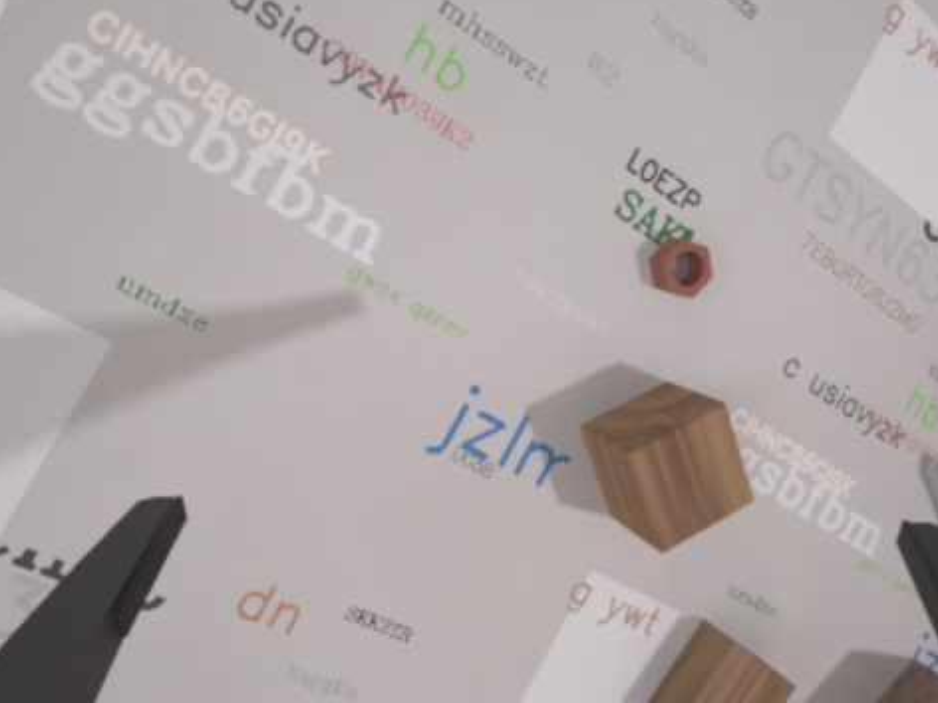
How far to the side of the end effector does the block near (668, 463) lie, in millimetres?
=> right by 27mm
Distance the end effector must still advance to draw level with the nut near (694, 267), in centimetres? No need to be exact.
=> 10cm
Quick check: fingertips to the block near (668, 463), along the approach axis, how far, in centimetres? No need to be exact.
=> 6cm
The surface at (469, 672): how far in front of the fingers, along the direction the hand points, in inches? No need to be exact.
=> 2in
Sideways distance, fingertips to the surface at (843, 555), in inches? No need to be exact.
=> right by 3in
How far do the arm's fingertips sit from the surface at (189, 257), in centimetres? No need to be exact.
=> 9cm
